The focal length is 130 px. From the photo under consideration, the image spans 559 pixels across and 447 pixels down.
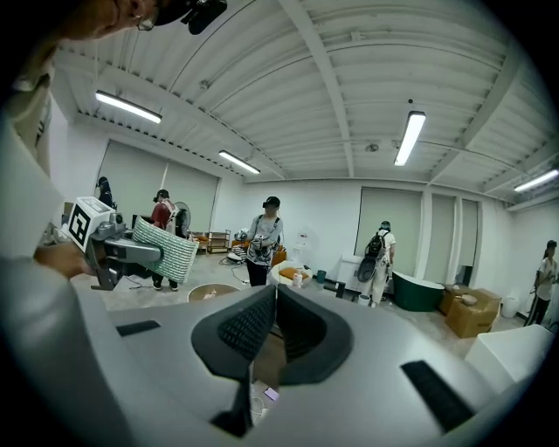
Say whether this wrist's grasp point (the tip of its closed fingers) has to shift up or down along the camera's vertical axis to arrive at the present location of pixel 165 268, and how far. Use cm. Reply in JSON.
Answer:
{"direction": "down", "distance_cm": 2.8}

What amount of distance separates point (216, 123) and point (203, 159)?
2.14 metres

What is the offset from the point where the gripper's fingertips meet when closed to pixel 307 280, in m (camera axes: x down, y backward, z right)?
(1.197, -2.520, 0.596)

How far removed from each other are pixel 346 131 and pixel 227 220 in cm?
445.8

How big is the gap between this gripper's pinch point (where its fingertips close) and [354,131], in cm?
248.9

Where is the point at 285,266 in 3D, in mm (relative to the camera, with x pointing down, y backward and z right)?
(1067, -3029, 121)

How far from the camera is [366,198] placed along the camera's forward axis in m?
3.02

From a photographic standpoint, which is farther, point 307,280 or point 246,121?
point 307,280

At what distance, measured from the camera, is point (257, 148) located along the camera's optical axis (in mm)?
2789

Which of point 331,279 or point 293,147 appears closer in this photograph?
point 293,147

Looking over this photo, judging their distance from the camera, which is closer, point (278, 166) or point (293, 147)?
point (293, 147)

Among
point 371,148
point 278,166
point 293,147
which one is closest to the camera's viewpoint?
point 371,148

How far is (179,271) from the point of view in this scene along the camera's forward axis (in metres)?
0.20

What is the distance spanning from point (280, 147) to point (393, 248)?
2975 millimetres

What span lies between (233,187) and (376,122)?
4.56 meters

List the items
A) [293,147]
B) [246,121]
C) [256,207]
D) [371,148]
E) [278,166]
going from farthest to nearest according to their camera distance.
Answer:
[256,207], [278,166], [293,147], [246,121], [371,148]

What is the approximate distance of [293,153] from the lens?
2786mm

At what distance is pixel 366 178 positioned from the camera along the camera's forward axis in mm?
2785

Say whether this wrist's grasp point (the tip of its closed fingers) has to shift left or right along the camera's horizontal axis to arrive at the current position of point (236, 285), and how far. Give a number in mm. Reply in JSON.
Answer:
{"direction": "left", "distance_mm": 843}

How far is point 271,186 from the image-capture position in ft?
14.52

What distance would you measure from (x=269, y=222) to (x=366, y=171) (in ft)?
9.16

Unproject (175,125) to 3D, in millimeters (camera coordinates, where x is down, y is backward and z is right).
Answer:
(-1966, -1903, -2116)

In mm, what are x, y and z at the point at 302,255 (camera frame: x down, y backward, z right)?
(870, -3321, 583)

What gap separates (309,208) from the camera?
12.075ft

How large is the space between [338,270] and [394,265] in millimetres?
1408

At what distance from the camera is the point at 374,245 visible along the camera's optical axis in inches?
81.27

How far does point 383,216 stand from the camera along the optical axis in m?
2.77
